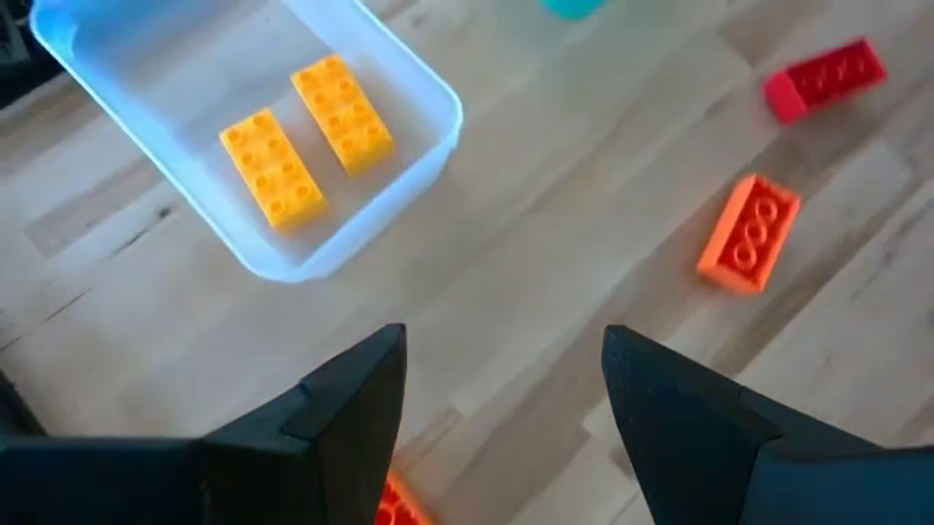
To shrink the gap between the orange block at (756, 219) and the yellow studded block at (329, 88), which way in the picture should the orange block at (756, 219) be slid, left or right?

Left

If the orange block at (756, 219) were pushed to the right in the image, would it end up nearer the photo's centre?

No

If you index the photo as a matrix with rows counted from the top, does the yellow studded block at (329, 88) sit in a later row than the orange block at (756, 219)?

No

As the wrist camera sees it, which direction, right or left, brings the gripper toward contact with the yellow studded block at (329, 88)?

Left

